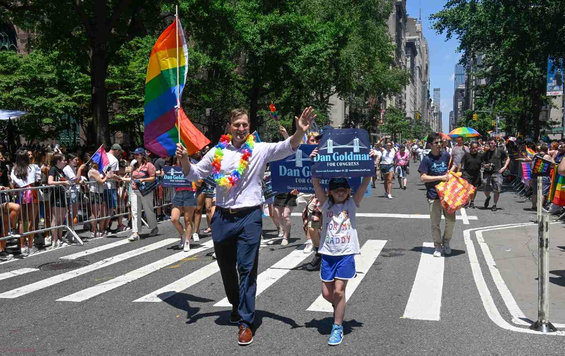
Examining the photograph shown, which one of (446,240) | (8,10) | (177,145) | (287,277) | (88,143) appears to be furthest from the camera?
(88,143)

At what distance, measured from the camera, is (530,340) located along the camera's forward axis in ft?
15.4

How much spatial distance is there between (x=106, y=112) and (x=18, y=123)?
37.1 feet

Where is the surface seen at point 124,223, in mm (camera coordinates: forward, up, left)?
(13250, -1187, 4092)

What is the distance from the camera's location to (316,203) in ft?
24.7

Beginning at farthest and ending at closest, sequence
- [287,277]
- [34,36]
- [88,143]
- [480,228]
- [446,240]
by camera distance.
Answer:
[34,36]
[88,143]
[480,228]
[446,240]
[287,277]

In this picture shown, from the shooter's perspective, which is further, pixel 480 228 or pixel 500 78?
pixel 500 78

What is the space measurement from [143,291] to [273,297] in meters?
1.72

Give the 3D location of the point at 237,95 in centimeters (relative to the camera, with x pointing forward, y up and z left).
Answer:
(3064, 493, 269)

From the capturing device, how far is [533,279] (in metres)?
6.90

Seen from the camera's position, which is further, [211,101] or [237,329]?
[211,101]

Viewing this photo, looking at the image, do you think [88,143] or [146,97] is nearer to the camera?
[146,97]

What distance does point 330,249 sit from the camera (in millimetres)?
4707

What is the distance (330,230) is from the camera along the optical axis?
477 centimetres

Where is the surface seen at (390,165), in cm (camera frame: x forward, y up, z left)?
(1806, 46, -381)

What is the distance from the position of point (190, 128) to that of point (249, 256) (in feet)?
5.91

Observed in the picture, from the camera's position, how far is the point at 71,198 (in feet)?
35.2

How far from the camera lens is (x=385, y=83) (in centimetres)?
4694

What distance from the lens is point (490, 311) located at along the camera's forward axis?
557 centimetres

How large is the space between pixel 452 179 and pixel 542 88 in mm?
24964

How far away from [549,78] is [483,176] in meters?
9.98

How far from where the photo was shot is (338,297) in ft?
15.2

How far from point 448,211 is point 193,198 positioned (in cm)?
441
